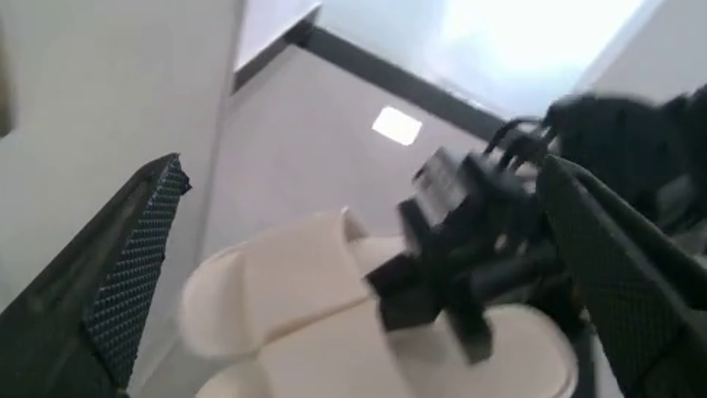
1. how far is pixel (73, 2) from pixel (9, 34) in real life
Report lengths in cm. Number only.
3.7
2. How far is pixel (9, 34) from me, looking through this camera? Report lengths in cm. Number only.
19.0
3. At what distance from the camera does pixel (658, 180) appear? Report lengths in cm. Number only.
23.1
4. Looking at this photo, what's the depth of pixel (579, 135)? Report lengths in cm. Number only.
24.6
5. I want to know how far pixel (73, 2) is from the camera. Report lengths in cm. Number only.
21.5
